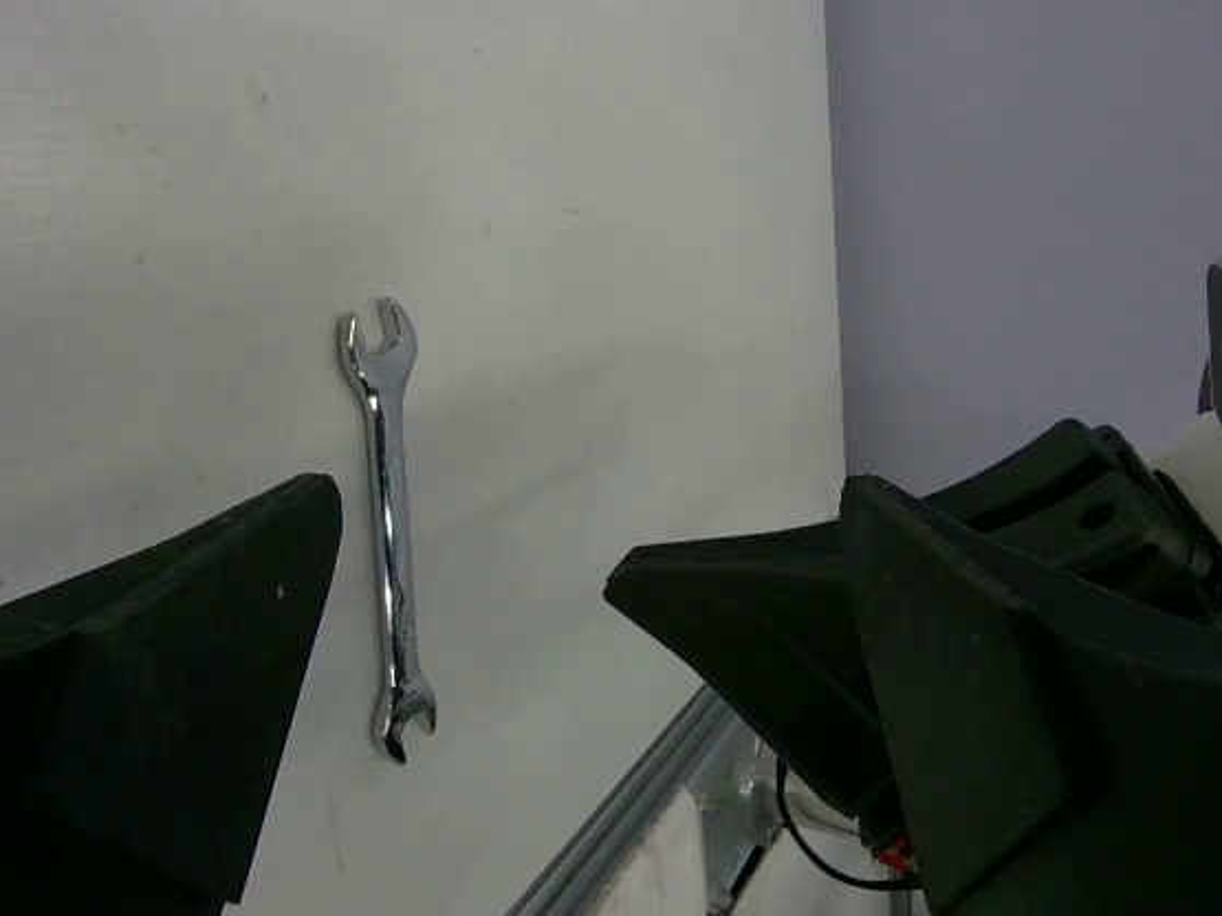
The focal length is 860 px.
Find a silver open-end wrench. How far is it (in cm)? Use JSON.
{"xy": [377, 375], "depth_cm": 27.5}
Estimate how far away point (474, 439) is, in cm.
31.9
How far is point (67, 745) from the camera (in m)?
0.077
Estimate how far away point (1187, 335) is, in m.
0.655
